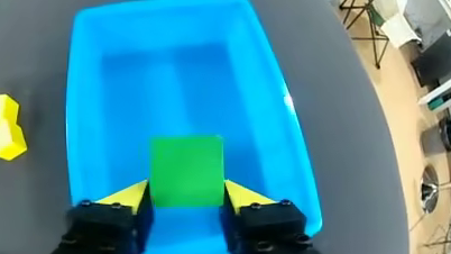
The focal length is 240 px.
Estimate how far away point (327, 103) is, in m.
0.268
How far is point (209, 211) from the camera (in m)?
0.204
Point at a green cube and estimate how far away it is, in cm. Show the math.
Location: (185, 171)
Opposite edges: (150, 172), (223, 170)
Apparent span = √((223 − 150)² + (172 − 170)²) = 73 px
Actual span ≈ 3.6 cm
Distance = focal length × actual span / apparent span = 240 × 3.6 / 73 = 11.8 cm
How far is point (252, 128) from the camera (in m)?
0.235
